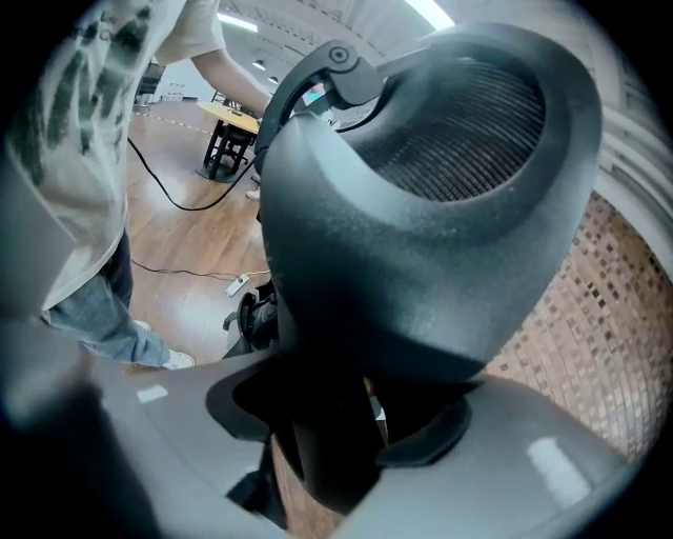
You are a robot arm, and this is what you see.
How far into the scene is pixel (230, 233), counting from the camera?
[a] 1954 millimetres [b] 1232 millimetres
b
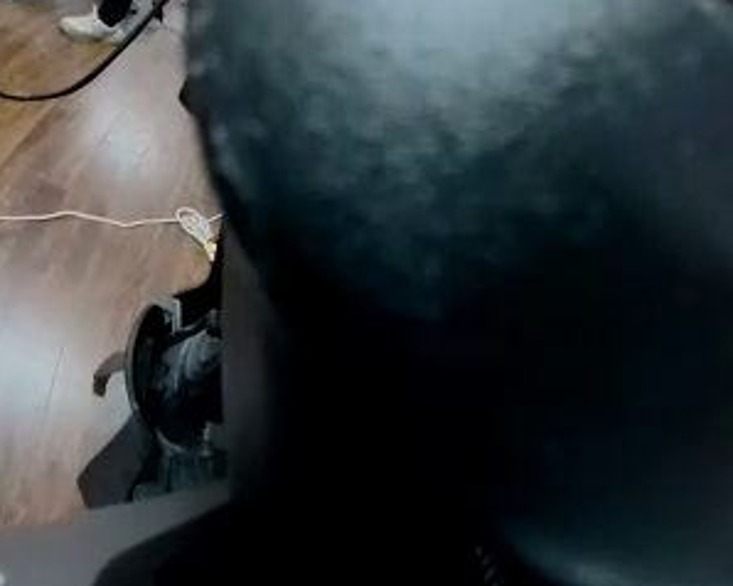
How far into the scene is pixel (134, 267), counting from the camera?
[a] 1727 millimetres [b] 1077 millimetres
b
